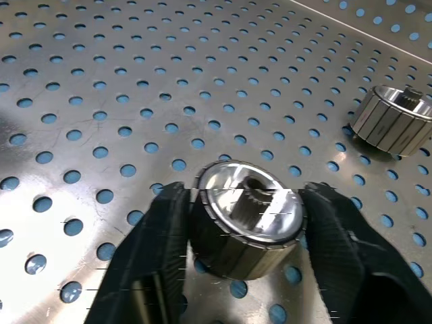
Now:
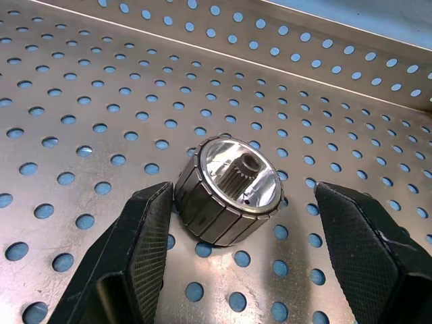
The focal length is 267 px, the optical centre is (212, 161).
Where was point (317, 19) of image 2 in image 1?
out of view
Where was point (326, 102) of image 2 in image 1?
out of view
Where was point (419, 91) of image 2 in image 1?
out of view
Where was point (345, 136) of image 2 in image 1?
out of view
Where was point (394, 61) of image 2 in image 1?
out of view
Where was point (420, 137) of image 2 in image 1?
out of view
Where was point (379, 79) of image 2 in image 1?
out of view
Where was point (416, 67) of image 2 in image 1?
out of view
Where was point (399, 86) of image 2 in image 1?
out of view
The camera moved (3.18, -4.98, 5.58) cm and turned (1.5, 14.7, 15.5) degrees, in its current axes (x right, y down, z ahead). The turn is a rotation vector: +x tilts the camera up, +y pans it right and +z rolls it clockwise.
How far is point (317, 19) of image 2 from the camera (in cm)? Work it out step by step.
In image 1: out of view, so can't triangulate
Depth ≈ 16.9 cm
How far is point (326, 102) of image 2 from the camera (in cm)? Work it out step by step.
In image 1: out of view, so can't triangulate
Depth ≈ 18.3 cm
